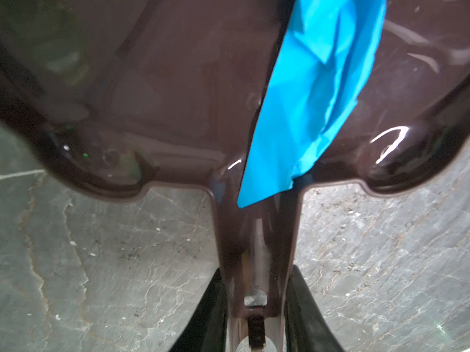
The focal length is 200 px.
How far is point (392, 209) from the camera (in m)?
0.097
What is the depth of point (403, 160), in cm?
8.2
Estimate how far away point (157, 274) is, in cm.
10.7
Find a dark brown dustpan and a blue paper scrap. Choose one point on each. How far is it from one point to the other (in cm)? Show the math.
Dark brown dustpan: at (128, 86), depth ≈ 6.7 cm
Blue paper scrap: at (331, 42), depth ≈ 5.7 cm
Offset across the image ≈ 6.5 cm
Depth offset = 6.7 - 5.7 = 1.0 cm
Distance = sqrt(offset across the image^2 + depth offset^2) = sqrt(6.5^2 + 1.0^2) = 6.6 cm
